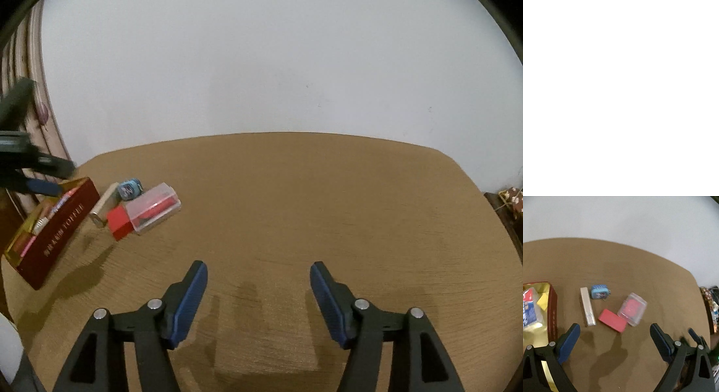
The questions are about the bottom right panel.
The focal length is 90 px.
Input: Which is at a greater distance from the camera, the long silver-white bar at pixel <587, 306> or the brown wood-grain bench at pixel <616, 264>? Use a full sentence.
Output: Given the long silver-white bar at pixel <587, 306> and the brown wood-grain bench at pixel <616, 264>, the farther one from the lens is the brown wood-grain bench.
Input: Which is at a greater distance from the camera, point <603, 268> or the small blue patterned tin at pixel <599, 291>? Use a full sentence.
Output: Given point <603, 268> and the small blue patterned tin at pixel <599, 291>, the farther one from the lens is point <603, 268>.
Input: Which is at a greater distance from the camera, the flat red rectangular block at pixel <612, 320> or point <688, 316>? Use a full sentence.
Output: Given the flat red rectangular block at pixel <612, 320> and point <688, 316>, the farther one from the lens is point <688, 316>.
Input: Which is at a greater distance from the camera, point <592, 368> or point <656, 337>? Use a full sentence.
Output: Given point <592, 368> and point <656, 337>, the farther one from the lens is point <592, 368>.
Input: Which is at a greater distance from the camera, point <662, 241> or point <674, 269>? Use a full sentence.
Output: Given point <662, 241> and point <674, 269>, the farther one from the lens is point <674, 269>.
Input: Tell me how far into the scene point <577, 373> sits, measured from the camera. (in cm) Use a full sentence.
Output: The distance between the lens and point <577, 373> is 12.3 centimeters.
